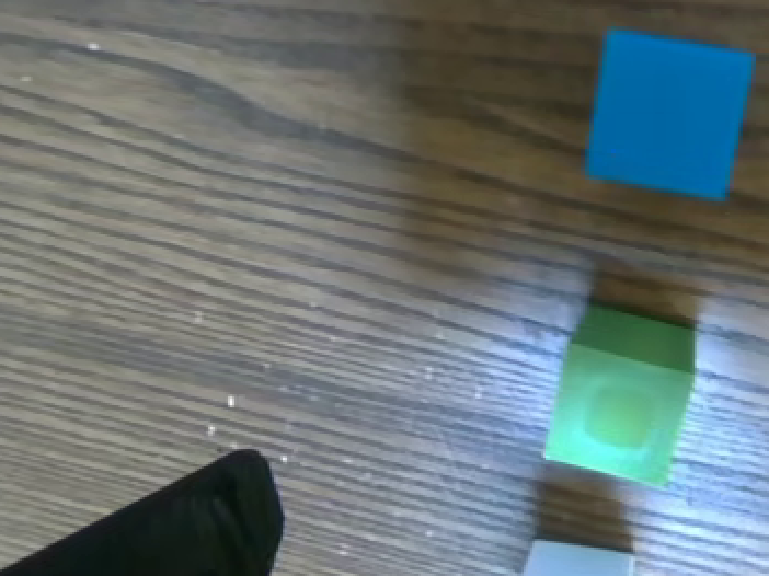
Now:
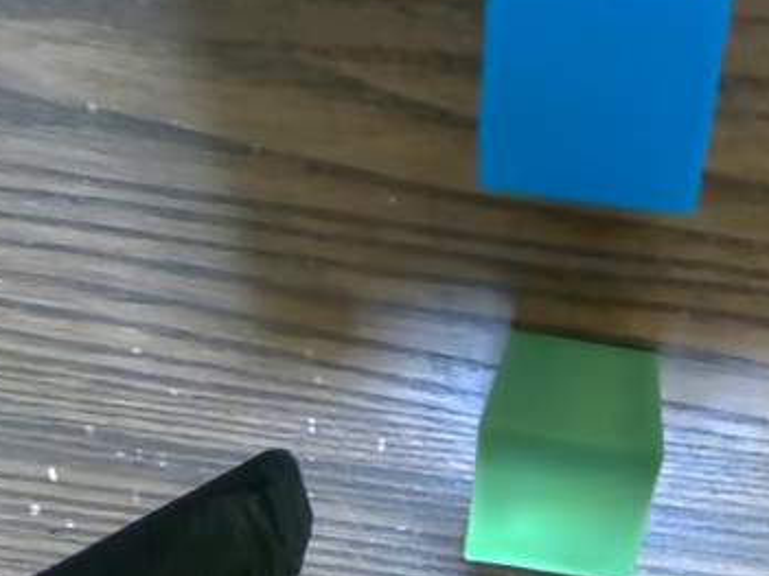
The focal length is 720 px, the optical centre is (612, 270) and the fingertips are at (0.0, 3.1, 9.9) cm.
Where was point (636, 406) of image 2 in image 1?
[677, 358]
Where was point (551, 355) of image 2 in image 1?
[616, 319]
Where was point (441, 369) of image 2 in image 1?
[532, 332]
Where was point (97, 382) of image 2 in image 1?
[280, 328]
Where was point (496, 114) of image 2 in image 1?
[603, 131]
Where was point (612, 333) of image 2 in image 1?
[661, 312]
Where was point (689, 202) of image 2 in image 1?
[720, 188]
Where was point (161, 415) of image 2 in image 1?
[320, 357]
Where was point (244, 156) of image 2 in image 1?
[416, 165]
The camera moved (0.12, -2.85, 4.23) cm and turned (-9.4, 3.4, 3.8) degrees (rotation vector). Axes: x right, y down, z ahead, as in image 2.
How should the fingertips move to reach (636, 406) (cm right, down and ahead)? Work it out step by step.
Same point in image 1: (677, 358)
Lens distortion: small
Without the rotation = (677, 358) rotated by (9.4, -3.4, -3.8) degrees = (636, 236)
Disparity in y = 236 − 406 = -170 px
Pixels from centre = 236 − 270 = -34 px
Depth = (focal length × move down − pixels from centre × move ahead) / disparity = (720 × (-2.85) − (-34) × 4.23) / (-170) = (-2052 − (-143.82)) / (-170) = -1908.18 / (-170) = 11.2 cm
Right of the camera = (x − centre x) × depth / focal length = (636 − 612) × 11.2 / 720 = 0.4 cm
Down from the camera = (y − centre y) × depth / focal length = (406 − 270) × 11.2 / 720 = 2.1 cm
Offset = (right, down, depth) − fingertips = (0.4, 2.1, 11.2) − (0.0, 3.1, 9.9) = (0.4, -1.0, 1.3) cm
Would closing now pinch that exact spot? no
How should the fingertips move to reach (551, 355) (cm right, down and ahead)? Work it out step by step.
Same point in image 1: (616, 319)
Lens distortion: small
Without the rotation = (616, 319) rotated by (9.4, -3.4, -3.8) degrees = (572, 202)
Disparity in y = 202 − 355 = -153 px
Pixels from centre = 202 − 270 = -68 px
Depth = (focal length × move down − pixels from centre × move ahead) / disparity = (720 × (-2.85) − (-68) × 4.23) / (-153) = (-2052 − (-287.64)) / (-153) = -1764.36 / (-153) = 11.5 cm
Right of the camera = (x − centre x) × depth / focal length = (551 − 612) × 11.5 / 720 = -1.0 cm
Down from the camera = (y − centre y) × depth / focal length = (355 − 270) × 11.5 / 720 = 1.4 cm
Offset = (right, down, depth) − fingertips = (-1.0, 1.4, 11.5) − (0.0, 3.1, 9.9) = (-1.0, -1.7, 1.6) cm
Would closing now pinch that exact spot? no
